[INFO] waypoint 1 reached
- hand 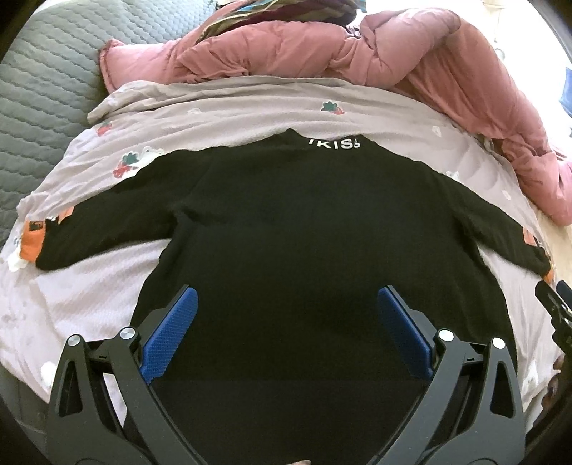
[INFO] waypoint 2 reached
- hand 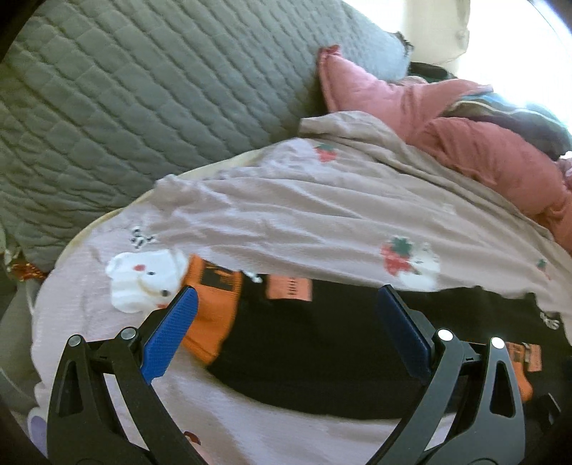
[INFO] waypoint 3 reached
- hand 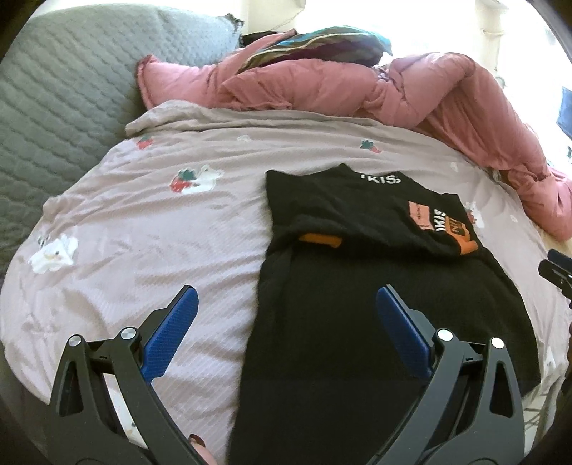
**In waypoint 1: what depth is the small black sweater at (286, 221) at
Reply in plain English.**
I'd estimate 23.8 centimeters.

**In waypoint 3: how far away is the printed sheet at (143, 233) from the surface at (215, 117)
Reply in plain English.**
Best guess: 41.7 centimeters.

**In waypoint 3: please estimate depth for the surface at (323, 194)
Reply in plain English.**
Roughly 31.9 centimeters from the viewpoint.

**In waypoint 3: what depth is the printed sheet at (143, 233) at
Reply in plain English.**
It's about 26.5 centimeters away.

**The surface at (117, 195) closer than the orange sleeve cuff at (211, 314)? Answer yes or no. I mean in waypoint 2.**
no

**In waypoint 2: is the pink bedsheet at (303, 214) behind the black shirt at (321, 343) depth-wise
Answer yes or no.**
yes

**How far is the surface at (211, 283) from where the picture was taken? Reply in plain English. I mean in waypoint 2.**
Its depth is about 17.1 centimeters.

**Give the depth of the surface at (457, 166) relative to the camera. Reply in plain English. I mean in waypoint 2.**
Depth: 36.4 centimeters.

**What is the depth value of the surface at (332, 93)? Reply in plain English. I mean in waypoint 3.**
Roughly 52.1 centimeters from the viewpoint.

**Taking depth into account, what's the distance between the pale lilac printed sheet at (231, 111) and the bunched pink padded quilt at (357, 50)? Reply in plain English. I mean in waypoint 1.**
~36.4 centimeters

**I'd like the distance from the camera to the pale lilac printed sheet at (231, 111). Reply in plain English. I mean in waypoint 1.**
Maybe 41.4 centimeters.

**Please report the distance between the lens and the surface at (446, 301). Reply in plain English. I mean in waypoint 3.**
Maybe 19.7 centimeters.

